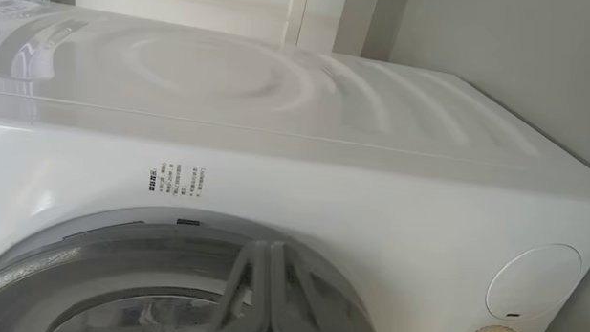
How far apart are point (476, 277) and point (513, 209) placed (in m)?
0.083

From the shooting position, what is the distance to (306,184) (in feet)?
1.297

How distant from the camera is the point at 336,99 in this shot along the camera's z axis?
52.8 centimetres

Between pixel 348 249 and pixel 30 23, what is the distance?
0.445 meters

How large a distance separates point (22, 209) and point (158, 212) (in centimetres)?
11.5

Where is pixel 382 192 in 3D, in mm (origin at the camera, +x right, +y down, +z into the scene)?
(75, 23, 410)

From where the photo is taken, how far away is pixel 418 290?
1.559 ft

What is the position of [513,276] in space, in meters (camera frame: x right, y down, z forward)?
(0.220, 0.112, 0.483)

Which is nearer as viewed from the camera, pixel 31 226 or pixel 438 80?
pixel 31 226

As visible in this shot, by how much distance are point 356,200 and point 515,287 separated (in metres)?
0.212

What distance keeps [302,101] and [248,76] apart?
79 millimetres

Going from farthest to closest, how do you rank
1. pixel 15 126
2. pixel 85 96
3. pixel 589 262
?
pixel 589 262
pixel 85 96
pixel 15 126

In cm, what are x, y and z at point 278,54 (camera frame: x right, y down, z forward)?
(-2.3, -15.3, 64.2)

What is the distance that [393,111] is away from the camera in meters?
0.533

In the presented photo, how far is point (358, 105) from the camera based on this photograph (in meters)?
0.526

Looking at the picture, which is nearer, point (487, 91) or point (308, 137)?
point (308, 137)

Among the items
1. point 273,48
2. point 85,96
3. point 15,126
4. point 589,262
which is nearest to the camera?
point 15,126

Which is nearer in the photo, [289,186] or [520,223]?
[289,186]

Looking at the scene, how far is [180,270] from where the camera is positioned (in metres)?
0.375

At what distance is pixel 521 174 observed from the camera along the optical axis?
0.461 m

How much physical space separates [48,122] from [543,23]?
23.92 inches

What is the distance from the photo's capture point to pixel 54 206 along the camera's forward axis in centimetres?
37.5

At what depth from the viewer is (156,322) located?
476mm
